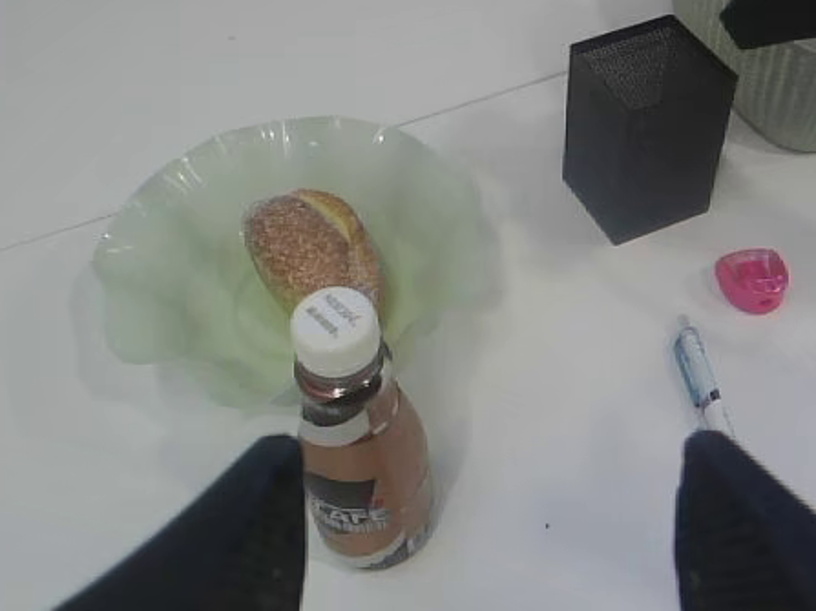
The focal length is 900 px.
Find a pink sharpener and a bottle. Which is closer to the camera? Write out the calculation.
Pink sharpener: at (751, 276), depth ≈ 52.9 cm
Bottle: at (360, 431), depth ≈ 35.6 cm
Depths: 35.6 < 52.9
Closer to the camera: bottle
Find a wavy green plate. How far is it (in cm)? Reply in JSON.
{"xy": [187, 300], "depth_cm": 53.3}
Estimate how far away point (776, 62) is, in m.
0.575
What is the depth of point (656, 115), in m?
0.501
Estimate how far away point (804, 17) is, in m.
0.429
